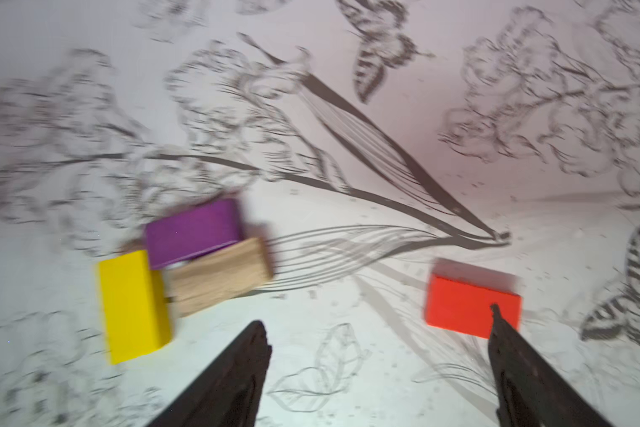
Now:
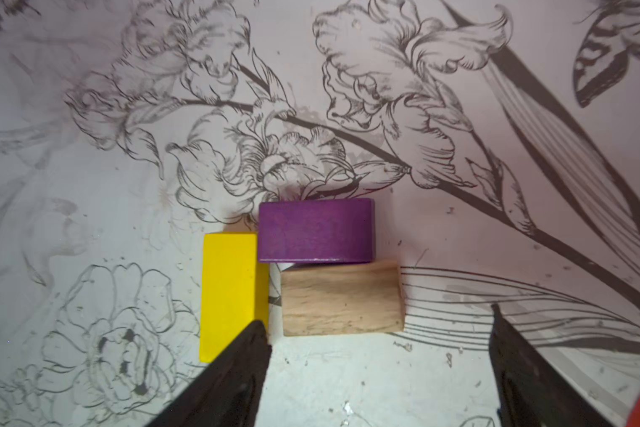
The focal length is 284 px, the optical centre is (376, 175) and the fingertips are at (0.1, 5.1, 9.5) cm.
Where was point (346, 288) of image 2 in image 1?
[221, 266]
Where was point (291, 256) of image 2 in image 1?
[176, 257]
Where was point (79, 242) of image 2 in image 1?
out of view
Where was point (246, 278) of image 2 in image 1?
[140, 286]
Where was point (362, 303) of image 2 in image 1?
[235, 273]
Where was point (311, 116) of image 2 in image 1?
[177, 150]
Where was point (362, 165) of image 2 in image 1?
[223, 177]
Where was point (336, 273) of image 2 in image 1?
[212, 258]
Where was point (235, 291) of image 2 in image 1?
[133, 300]
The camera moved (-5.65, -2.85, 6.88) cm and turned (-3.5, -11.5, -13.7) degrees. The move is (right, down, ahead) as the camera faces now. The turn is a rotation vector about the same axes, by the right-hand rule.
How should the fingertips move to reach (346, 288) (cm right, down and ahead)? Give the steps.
Same point in image 1: (221, 266)
Lens distortion: small
Without the rotation = (221, 266) rotated by (3.5, 11.5, 13.7) degrees = (277, 212)
Shift in y = 212 - 288 = -76 px
Pixels from centre = 212 - 175 = 37 px
Depth = (focal length * move down - pixels from centre * move ahead) / shift = (284 * (-2.85) - 37 * 6.88) / (-76) = (-809.4 - 254.56) / (-76) = -1063.96 / (-76) = 14.0 cm
Right of the camera ≈ -1.5 cm
Down from the camera ≈ 5.1 cm
Offset = (right, down, depth) - fingertips = (-1.5, 5.1, 14.0) - (0.1, 5.1, 9.5) = (-1.6, 0.0, 4.5) cm
Is that point where the fingertips would close? no
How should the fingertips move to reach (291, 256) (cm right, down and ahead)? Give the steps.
Same point in image 1: (176, 257)
Lens distortion: small
Without the rotation = (176, 257) rotated by (3.5, 11.5, 13.7) degrees = (243, 193)
Shift in y = 193 - 256 = -63 px
Pixels from centre = 193 - 175 = 18 px
Depth = (focal length * move down - pixels from centre * move ahead) / shift = (284 * (-2.85) - 18 * 6.88) / (-63) = (-809.4 - 123.84) / (-63) = -933.24 / (-63) = 14.8 cm
Right of the camera ≈ -4.5 cm
Down from the camera ≈ 3.9 cm
Offset = (right, down, depth) - fingertips = (-4.5, 3.9, 14.8) - (0.1, 5.1, 9.5) = (-4.6, -1.2, 5.3) cm
Is that point where the fingertips would close? no
